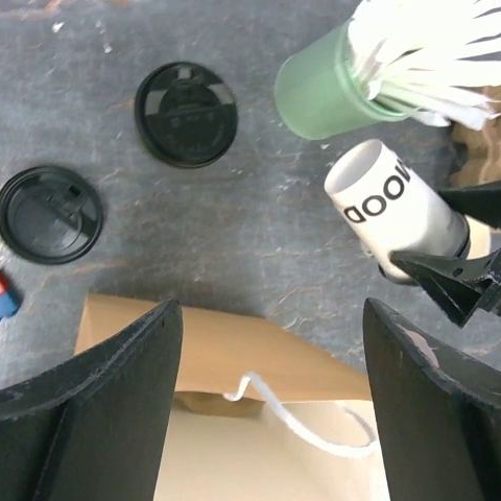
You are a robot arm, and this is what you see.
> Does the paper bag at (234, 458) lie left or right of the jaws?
left
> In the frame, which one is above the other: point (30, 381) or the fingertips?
The fingertips
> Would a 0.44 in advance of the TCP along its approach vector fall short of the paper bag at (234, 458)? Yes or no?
Yes
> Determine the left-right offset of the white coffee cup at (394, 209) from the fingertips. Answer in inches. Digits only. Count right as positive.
3.8
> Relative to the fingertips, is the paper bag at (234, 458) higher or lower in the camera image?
Lower
